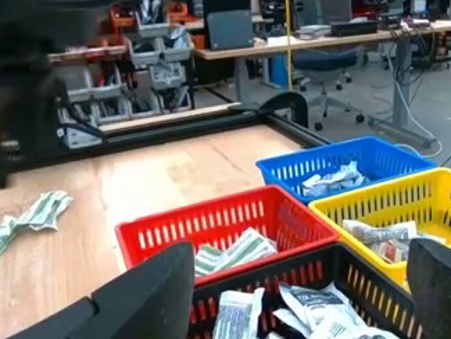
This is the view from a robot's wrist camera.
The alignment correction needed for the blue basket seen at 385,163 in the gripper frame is 13.3cm to the right and 10.1cm down.
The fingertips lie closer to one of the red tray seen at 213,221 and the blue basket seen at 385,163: the red tray.
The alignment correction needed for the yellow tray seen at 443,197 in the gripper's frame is 16.7cm to the right and 10.8cm down.
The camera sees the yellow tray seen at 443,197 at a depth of 42.6cm.
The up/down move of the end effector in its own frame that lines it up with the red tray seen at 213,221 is 12.0cm down.
